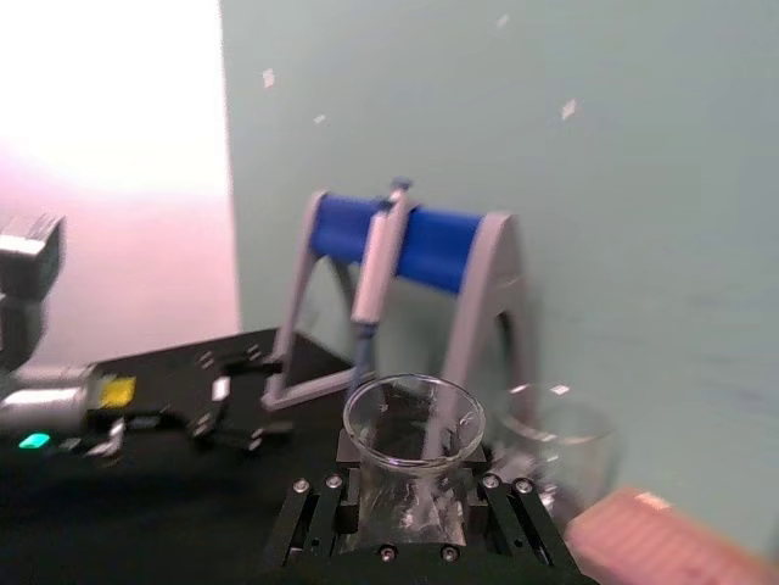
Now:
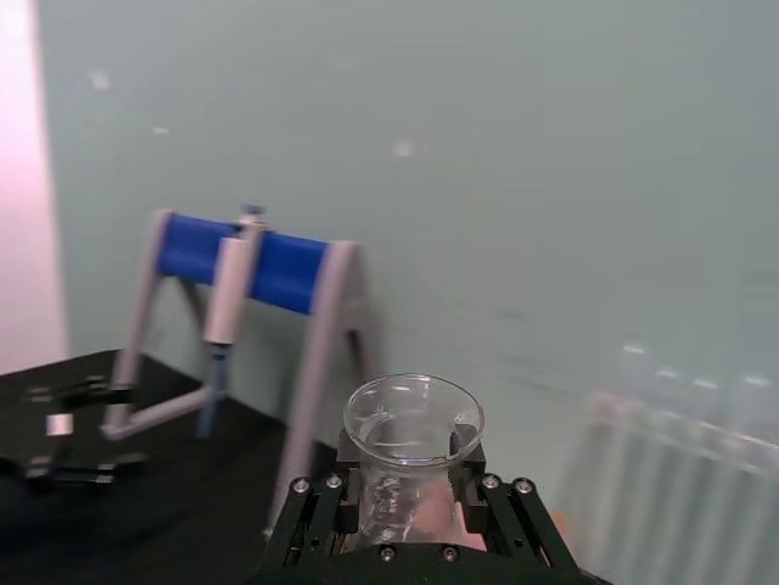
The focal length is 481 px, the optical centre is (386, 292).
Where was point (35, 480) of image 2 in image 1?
[199, 438]
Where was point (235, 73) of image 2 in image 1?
[388, 51]
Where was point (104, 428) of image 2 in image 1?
[264, 399]
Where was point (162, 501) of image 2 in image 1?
[309, 472]
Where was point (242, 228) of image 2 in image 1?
[392, 204]
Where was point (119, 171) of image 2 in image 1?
[283, 161]
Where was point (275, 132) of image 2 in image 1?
[426, 106]
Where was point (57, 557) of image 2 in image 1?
[219, 509]
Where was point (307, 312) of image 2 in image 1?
[457, 292]
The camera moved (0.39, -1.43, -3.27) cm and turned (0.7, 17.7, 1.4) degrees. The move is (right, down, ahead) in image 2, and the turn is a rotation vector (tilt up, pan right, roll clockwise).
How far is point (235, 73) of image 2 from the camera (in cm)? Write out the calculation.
Match in image 1: (388, 51)
Lens distortion: small
Without the rotation = (388, 51) rotated by (-0.7, -17.7, -1.4) degrees = (229, 48)
Parallax in y = 48 - 73 = -25 px
Pixels from centre = 48 - 292 = -244 px
Depth = (focal length * move down - pixels from centre * move ahead) / parallax = (481 * (-1.43) - (-244) * (-3.27)) / (-25) = (-687.83 - 797.88) / (-25) = -1485.71 / (-25) = 59.4 cm
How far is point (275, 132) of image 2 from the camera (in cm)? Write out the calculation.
Match in image 1: (426, 106)
Lens distortion: small
Without the rotation = (426, 106) rotated by (-0.7, -17.7, -1.4) degrees = (271, 109)
Parallax in y = 109 - 132 = -23 px
Pixels from centre = 109 - 292 = -183 px
Depth = (focal length * move down - pixels from centre * move ahead) / parallax = (481 * (-1.43) - (-183) * (-3.27)) / (-23) = (-687.83 - 598.41) / (-23) = -1286.24 / (-23) = 55.9 cm
